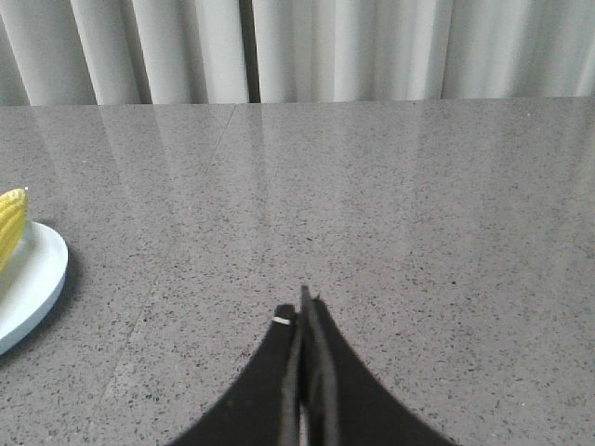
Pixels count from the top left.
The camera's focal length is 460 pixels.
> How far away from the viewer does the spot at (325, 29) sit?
Approximately 67.0 centimetres.
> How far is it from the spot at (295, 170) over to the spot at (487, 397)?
I get 31.3 centimetres.
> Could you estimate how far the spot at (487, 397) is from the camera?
The spot at (487, 397) sits about 27.2 centimetres away.
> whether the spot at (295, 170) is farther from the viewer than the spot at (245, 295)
Yes
